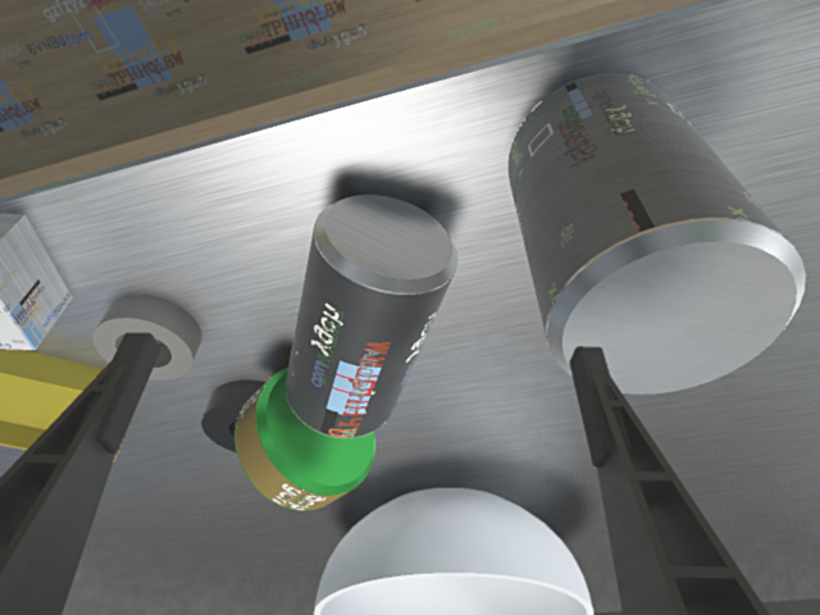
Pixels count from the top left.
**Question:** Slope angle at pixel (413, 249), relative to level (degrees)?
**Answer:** 90

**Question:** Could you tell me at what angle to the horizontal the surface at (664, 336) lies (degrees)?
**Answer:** 0

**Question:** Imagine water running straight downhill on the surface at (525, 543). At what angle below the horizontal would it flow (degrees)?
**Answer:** 77

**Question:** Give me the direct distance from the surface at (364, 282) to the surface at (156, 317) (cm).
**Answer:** 15.4

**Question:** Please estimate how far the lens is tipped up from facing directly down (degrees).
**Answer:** 44

